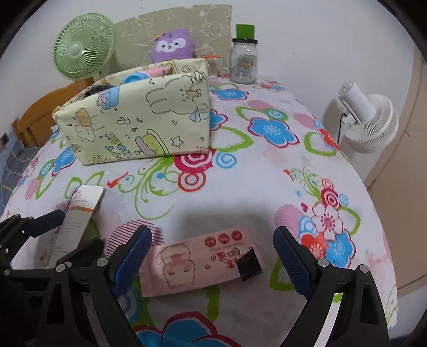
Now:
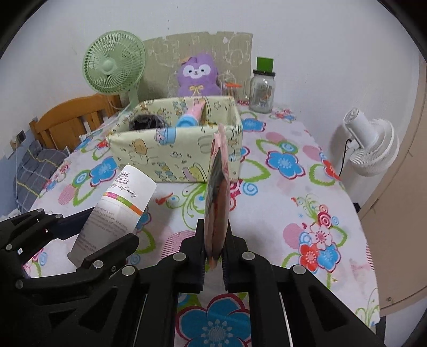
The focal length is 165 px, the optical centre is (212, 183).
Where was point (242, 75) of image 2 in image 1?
[222, 48]
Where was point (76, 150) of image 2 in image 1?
[47, 142]
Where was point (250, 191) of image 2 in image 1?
[227, 162]
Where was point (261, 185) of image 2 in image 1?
[241, 154]
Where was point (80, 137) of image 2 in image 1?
[52, 128]
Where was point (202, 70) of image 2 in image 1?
[176, 43]
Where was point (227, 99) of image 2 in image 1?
[198, 61]
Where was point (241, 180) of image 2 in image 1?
[214, 150]
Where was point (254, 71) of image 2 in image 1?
[233, 40]
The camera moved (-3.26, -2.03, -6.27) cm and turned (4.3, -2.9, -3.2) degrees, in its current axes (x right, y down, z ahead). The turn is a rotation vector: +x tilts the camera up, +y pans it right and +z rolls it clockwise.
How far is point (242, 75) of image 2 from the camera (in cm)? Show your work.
Same point in image 1: (222, 48)
Lens distortion: too large to triangulate
Depth ≈ 51.5 cm
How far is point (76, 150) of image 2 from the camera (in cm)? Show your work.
Same point in image 1: (47, 142)
Lens distortion: too large to triangulate
Depth ≈ 37.9 cm
